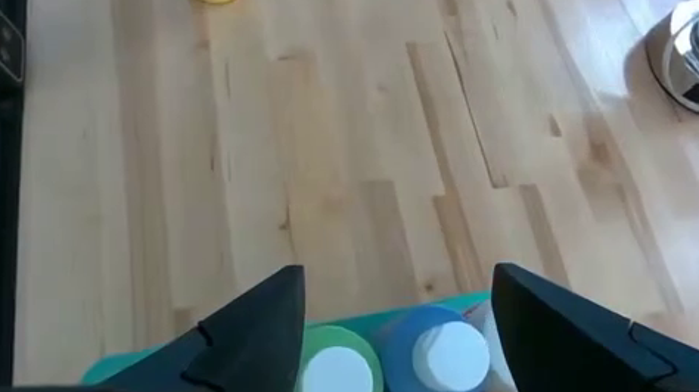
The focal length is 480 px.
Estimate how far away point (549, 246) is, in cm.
40.6
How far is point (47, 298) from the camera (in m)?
0.318
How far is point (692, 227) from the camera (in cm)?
44.2
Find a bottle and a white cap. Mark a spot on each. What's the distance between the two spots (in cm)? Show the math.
Bottle: at (339, 382), depth ~ 17.8 cm
White cap: at (450, 348), depth ~ 19.1 cm
Offset across the image ~ 4.4 cm
Depth offset = 19.1 - 17.8 = 1.3 cm
Distance = sqrt(offset across the image**2 + depth offset**2) = sqrt(4.4**2 + 1.3**2) = 4.6 cm
